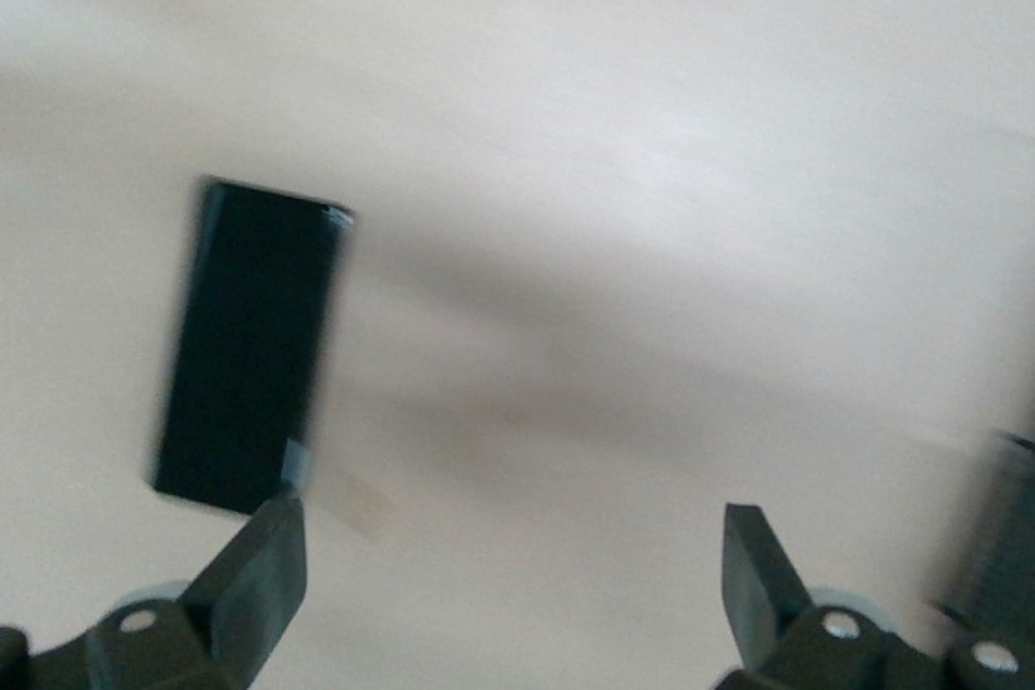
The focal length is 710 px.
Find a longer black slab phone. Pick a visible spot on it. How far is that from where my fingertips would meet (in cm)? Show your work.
Where the fingertips would meet: pixel (520, 519), depth: about 16.4 cm
Longer black slab phone: pixel (234, 451), depth: about 34.2 cm
Forward = object depth - fingertip depth = 34.2 - 16.4 = 17.8 cm
Right of the fingertips: about -15.0 cm
Down from the fingertips: about 3.3 cm
Distance = sqrt(forward^2 + right^2 + down^2) = sqrt(17.8^2 + (-15.0)^2 + 3.3^2) = 23.5 cm
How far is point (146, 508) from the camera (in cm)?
35.1
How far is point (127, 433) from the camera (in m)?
0.349
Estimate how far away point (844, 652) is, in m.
0.099
